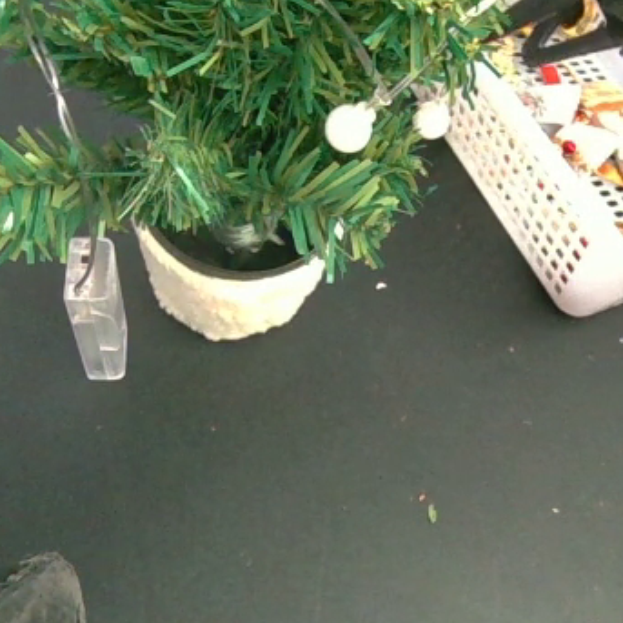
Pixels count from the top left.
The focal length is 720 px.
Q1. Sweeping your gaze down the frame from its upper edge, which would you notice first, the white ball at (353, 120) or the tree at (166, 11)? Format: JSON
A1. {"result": "the tree"}

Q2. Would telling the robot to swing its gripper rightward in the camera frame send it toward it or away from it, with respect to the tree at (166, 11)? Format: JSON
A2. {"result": "away from it"}

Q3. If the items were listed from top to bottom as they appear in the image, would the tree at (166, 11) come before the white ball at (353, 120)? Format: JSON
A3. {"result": "yes"}

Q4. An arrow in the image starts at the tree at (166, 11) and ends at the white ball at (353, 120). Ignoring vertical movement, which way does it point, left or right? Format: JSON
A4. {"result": "right"}

